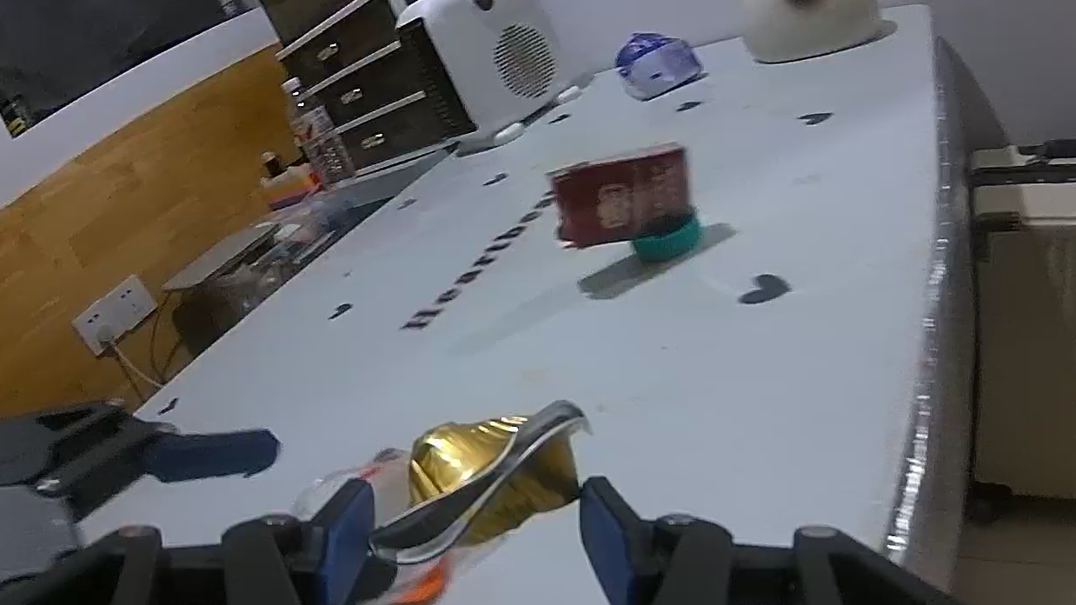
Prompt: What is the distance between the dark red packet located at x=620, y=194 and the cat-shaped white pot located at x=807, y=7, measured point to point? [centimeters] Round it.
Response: 44cm.

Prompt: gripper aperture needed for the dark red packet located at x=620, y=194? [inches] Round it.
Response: 2in.

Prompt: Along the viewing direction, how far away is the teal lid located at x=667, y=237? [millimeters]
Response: 393mm.

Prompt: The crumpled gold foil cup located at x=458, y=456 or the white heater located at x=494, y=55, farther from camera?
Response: The white heater.

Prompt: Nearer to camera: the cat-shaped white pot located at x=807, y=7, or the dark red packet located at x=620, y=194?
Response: The dark red packet.

